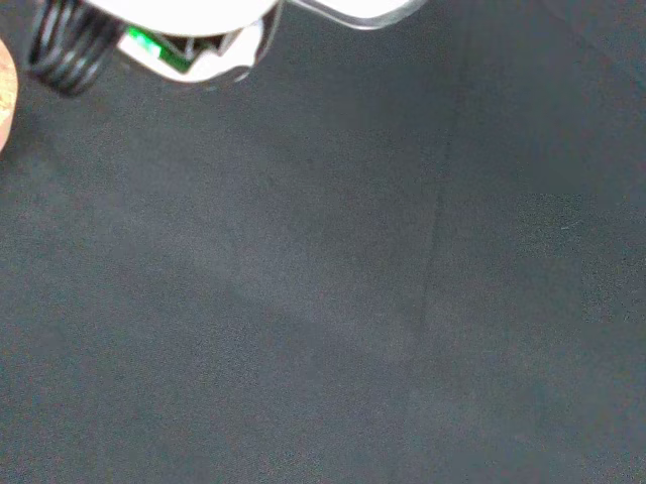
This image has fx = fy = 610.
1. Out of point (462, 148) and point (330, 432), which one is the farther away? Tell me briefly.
The more distant is point (462, 148).
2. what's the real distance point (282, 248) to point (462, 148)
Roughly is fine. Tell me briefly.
It's about 0.18 metres.
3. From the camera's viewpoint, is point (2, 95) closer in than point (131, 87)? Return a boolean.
True
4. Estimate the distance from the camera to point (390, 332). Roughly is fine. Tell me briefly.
I'd say 0.36 metres.
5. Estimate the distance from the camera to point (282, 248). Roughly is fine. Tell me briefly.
Maybe 0.34 metres.
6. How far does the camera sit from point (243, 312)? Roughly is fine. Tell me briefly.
I'd estimate 0.31 metres.
